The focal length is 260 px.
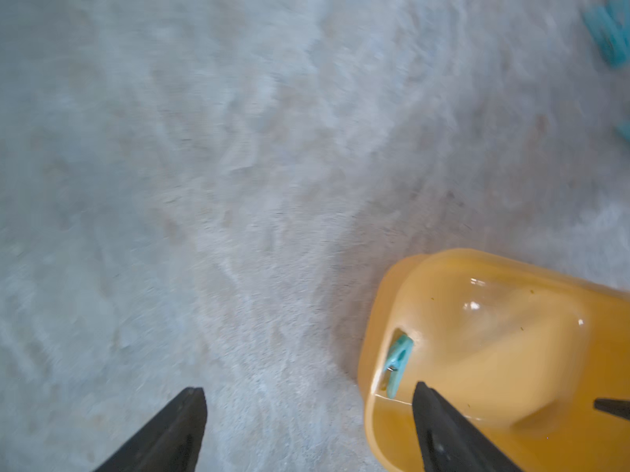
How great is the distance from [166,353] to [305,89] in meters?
0.242

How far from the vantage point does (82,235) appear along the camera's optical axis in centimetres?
21.3

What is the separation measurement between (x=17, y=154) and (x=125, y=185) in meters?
0.082

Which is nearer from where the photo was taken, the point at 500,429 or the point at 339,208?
the point at 339,208

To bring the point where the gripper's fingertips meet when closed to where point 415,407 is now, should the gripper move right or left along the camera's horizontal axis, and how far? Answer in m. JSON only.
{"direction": "right", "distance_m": 0.036}

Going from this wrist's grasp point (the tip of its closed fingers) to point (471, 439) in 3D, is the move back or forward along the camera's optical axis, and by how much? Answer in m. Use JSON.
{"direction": "back", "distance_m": 0.029}

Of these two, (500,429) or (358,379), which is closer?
(358,379)

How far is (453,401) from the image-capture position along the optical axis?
0.820 ft

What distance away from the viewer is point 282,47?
21.9cm

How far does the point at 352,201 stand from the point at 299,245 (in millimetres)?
59

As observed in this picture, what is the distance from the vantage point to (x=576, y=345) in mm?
257

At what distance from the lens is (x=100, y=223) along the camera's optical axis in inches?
8.43

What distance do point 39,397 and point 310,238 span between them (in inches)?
10.43

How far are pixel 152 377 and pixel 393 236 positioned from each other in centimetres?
24.2

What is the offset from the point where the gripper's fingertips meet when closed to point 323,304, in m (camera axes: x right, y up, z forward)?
(0.008, -0.005, 0.143)

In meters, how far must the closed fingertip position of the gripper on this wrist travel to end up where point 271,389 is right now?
0.168

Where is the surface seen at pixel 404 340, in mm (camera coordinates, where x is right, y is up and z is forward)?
(80, -89, 237)

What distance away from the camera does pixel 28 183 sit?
8.15 inches

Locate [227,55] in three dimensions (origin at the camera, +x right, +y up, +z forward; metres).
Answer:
(-0.070, 0.135, 0.215)

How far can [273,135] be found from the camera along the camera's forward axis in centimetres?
22.3

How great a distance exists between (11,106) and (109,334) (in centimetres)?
18.3

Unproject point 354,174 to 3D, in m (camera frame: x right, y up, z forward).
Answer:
(0.034, 0.049, 0.232)

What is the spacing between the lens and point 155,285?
22.2 centimetres

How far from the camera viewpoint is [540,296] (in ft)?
0.816
